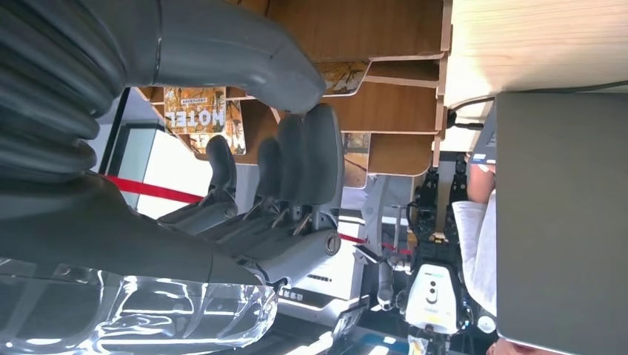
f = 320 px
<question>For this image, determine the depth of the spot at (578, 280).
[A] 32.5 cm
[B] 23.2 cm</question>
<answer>B</answer>
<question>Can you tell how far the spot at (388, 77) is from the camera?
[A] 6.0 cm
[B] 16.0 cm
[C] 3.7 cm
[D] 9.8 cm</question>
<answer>B</answer>
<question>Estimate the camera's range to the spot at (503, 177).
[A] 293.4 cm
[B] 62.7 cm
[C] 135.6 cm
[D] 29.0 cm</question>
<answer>D</answer>
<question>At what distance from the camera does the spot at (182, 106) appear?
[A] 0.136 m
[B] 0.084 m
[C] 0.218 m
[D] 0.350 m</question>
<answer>C</answer>
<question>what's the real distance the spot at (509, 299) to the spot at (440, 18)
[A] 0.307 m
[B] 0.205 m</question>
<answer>B</answer>
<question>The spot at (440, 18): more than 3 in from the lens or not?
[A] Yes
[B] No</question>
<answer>A</answer>
